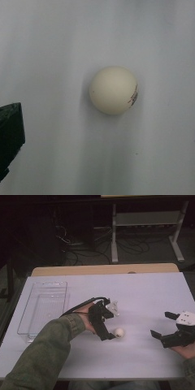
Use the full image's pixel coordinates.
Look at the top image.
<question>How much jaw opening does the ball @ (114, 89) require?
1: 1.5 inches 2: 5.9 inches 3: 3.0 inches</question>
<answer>1</answer>
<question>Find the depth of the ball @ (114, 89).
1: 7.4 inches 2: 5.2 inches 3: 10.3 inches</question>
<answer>2</answer>
